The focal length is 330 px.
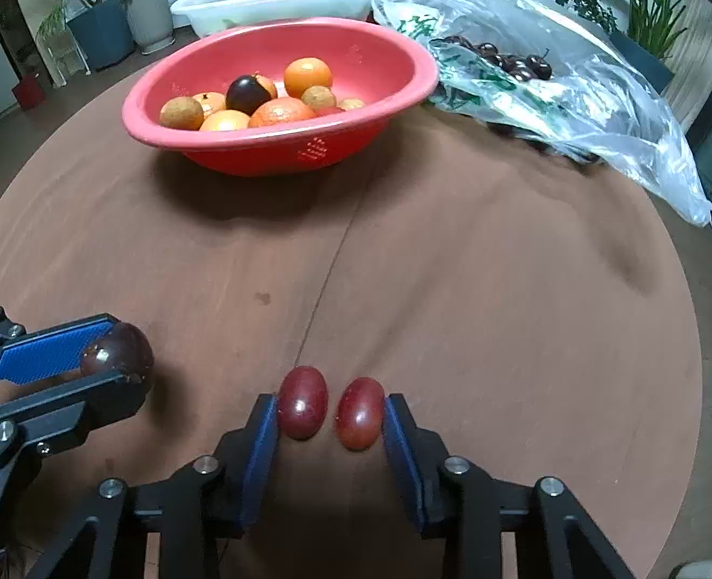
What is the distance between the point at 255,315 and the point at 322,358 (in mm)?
37

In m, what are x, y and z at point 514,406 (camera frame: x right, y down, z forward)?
(0.073, 0.051, 0.131)

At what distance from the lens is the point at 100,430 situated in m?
0.111

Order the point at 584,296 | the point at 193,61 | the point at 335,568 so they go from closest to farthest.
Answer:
the point at 335,568, the point at 584,296, the point at 193,61

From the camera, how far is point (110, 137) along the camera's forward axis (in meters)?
0.218

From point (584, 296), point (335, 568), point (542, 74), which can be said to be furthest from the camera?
point (542, 74)

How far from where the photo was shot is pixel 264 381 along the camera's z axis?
0.427ft

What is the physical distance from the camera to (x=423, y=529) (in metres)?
0.060

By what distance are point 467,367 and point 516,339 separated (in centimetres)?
3.1

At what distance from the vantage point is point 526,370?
5.46 inches

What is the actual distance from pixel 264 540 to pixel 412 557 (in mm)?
60

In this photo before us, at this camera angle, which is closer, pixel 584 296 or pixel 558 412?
pixel 558 412

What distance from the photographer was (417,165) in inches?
7.74

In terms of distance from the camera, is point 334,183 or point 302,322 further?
point 334,183

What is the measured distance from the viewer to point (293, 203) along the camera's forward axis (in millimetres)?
176

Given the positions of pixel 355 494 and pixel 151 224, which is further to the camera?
pixel 151 224

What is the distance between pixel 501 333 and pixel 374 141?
0.473 ft

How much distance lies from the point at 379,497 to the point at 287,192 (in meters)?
0.160

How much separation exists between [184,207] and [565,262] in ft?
0.753

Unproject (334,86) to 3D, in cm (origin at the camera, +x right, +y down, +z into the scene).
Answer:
(-1.4, -16.5, 23.1)

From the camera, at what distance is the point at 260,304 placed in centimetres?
14.6

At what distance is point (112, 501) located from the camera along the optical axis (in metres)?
0.048

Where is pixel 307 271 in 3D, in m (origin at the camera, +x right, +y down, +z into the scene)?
(-0.023, -0.008, 0.156)
